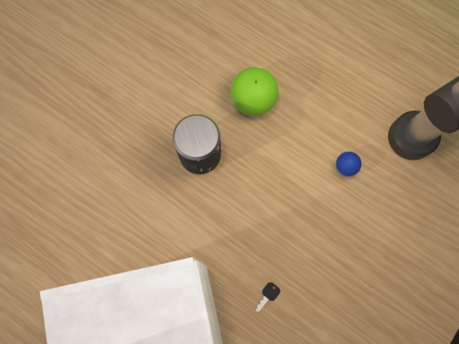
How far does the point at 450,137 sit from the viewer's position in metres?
0.829

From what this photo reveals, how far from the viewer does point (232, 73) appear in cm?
85.3

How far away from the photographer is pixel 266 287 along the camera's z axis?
767 millimetres

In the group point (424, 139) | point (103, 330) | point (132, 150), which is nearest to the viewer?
point (103, 330)

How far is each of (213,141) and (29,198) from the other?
34.4cm

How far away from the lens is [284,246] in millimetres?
785

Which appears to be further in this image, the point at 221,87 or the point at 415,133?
the point at 221,87

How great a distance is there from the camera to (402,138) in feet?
2.597

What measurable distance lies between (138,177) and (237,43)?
1.014 feet

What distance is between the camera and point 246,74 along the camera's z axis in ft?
2.546

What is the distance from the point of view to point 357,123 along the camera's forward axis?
0.834 metres

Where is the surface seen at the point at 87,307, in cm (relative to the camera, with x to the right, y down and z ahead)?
(-14.8, 14.2, 48.6)

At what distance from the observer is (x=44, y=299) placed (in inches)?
19.19

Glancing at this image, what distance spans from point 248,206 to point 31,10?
0.551 meters

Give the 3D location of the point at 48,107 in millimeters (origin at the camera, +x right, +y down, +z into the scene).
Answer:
(-325, -115, 835)

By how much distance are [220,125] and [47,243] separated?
1.175 feet

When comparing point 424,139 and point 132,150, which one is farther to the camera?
point 132,150
